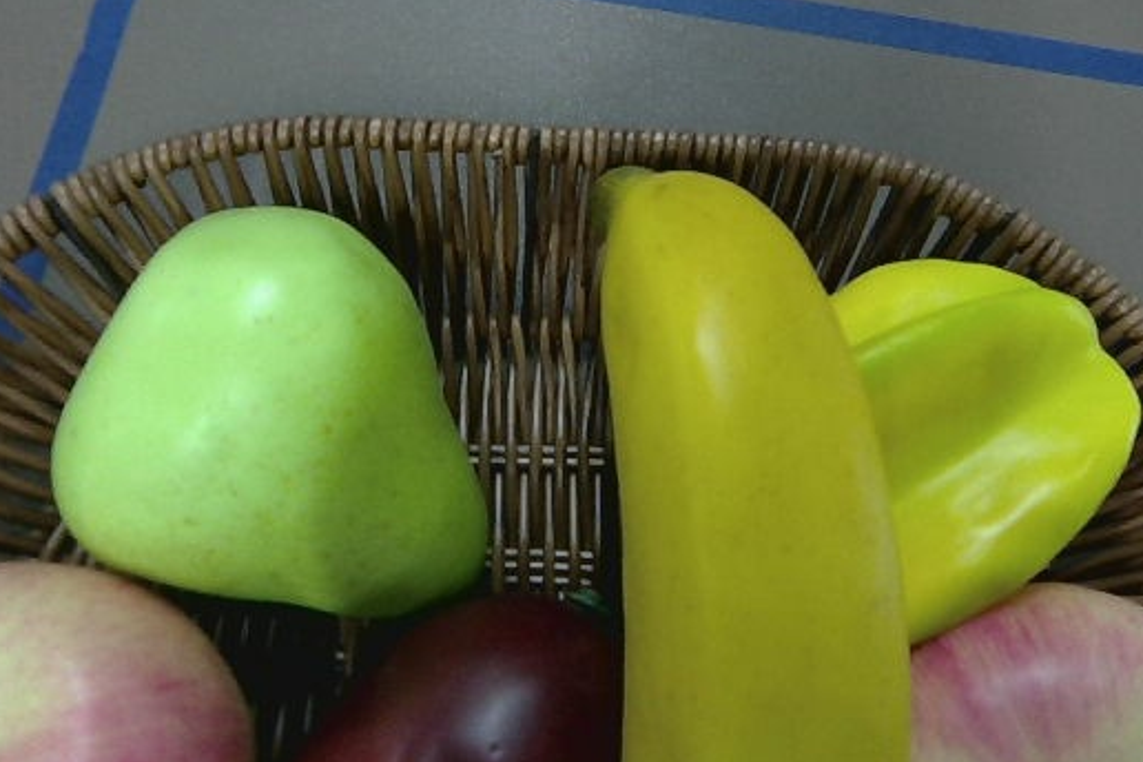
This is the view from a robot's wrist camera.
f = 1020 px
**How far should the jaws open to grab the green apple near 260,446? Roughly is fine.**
approximately 0.07 m

